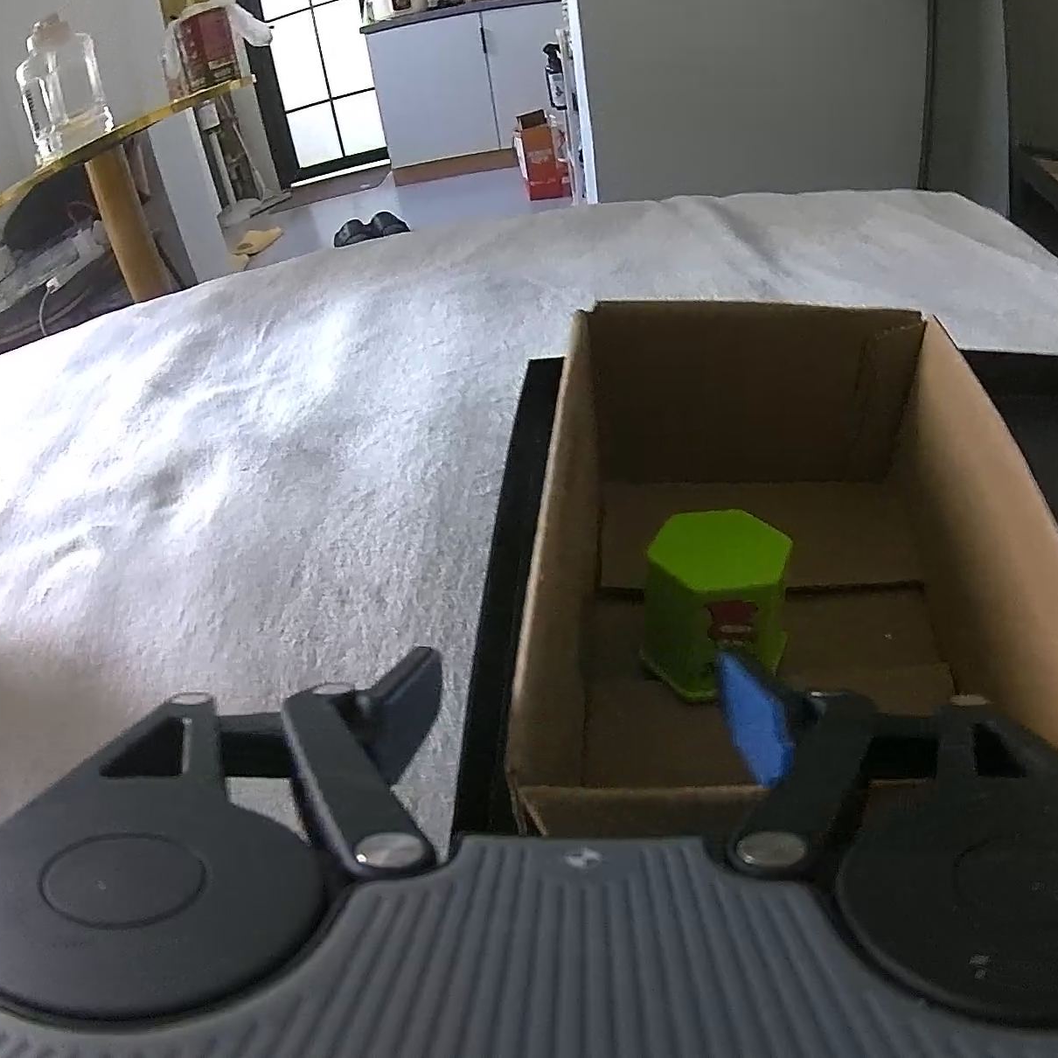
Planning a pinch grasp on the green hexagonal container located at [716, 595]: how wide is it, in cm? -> Approximately 4.4 cm
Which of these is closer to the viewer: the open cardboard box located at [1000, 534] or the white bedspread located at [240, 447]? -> The open cardboard box
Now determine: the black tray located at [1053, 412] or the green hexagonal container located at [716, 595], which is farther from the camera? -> The black tray
